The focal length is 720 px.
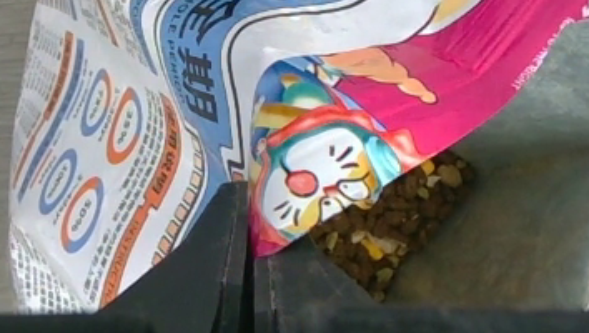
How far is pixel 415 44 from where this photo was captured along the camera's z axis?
0.469ft

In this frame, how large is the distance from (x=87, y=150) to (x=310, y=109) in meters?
0.093

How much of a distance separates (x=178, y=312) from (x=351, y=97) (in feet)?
0.200

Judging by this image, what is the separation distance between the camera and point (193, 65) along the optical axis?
0.152m

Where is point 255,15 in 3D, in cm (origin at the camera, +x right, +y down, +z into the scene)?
(-0.8, -3.1, 14.7)

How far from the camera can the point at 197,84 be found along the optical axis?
5.95 inches

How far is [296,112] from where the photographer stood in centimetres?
12.8

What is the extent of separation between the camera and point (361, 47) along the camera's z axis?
0.142 metres

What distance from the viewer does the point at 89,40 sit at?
20.0 centimetres

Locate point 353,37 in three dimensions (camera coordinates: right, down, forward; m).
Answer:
(0.012, -0.026, 0.143)

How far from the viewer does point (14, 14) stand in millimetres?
416

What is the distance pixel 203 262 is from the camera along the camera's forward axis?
10.0 centimetres

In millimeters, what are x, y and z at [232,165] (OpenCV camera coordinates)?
(-12, 0, 141)

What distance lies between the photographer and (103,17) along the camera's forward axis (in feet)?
0.618
